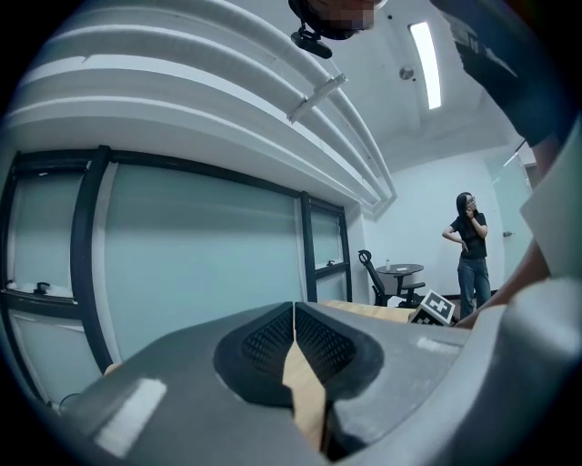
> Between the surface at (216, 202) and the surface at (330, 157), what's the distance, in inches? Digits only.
41.8
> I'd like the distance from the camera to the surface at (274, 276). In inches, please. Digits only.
44.0
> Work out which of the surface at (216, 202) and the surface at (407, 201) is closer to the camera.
surface at (216, 202)
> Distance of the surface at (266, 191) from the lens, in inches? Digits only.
46.9
